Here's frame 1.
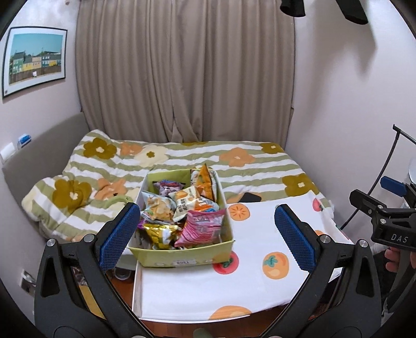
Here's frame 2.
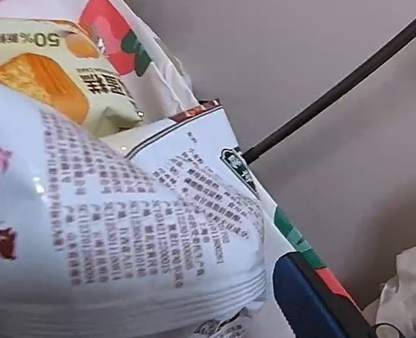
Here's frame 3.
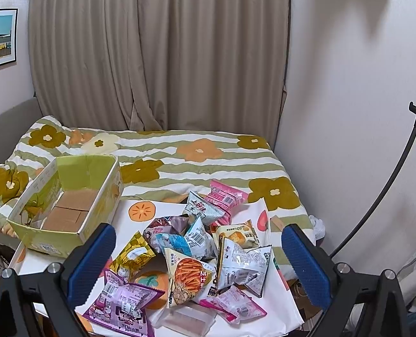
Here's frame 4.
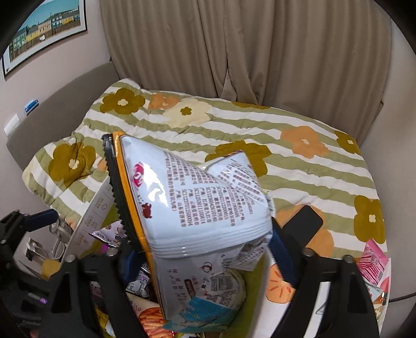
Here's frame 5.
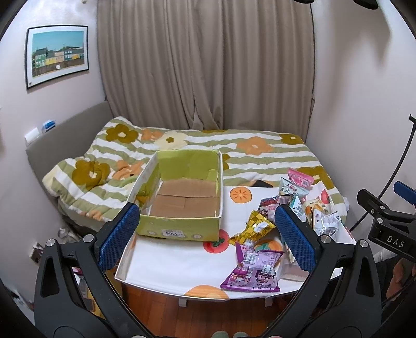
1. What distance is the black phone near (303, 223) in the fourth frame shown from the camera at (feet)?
1.6 ft
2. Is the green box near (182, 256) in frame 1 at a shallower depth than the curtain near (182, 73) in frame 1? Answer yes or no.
yes
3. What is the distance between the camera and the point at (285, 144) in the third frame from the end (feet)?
5.0 ft
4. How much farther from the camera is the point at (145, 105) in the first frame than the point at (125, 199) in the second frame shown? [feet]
4.6 ft
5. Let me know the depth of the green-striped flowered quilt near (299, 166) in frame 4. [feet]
2.2 ft
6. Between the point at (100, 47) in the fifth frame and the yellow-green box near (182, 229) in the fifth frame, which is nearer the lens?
the yellow-green box near (182, 229) in the fifth frame
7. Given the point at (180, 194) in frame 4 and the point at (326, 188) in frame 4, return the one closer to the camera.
the point at (180, 194) in frame 4
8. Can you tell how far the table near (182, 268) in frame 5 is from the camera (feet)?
1.2 ft
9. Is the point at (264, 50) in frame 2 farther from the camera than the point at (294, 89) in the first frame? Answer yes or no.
no
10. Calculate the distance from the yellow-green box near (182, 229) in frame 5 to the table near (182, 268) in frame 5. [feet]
0.4 ft
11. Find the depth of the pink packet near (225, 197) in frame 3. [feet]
1.8 ft
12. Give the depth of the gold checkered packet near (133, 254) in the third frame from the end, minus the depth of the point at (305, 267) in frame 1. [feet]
0.9 ft
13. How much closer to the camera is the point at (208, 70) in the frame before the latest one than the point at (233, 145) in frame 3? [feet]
1.3 ft
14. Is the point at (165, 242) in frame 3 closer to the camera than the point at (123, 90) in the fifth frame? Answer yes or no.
yes
